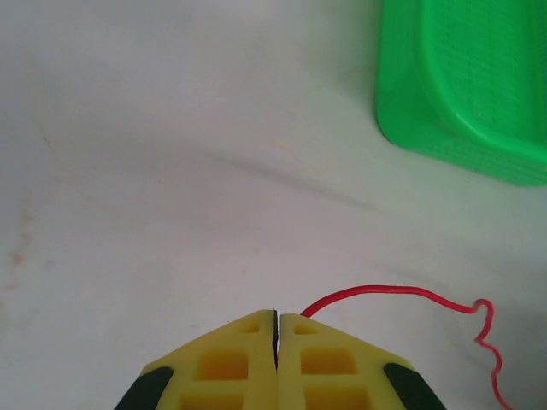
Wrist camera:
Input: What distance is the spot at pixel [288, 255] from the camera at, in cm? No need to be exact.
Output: 24
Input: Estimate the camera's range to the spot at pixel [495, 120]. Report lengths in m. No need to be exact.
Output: 0.35
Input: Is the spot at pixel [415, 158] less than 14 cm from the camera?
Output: no
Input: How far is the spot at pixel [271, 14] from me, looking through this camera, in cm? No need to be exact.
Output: 28
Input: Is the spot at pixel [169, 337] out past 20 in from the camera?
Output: no
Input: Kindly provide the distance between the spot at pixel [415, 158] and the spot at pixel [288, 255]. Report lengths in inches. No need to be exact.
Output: 6
